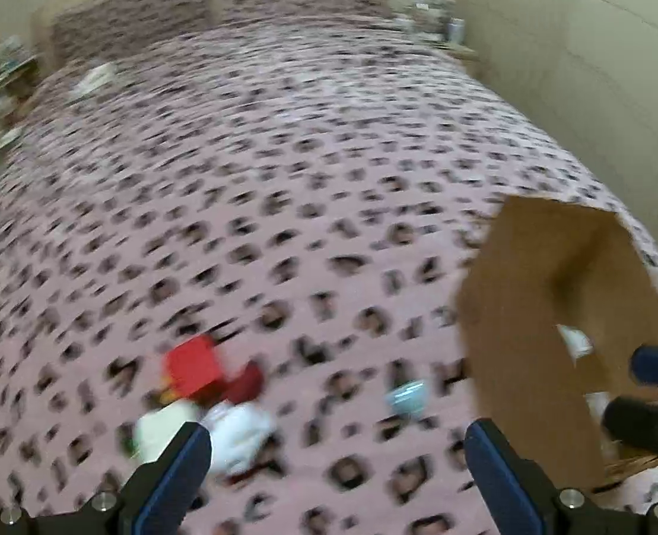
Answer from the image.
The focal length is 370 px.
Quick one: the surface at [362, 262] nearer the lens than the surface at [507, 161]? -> yes
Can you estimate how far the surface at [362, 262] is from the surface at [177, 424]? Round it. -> 11 inches
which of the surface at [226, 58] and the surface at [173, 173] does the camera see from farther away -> the surface at [226, 58]
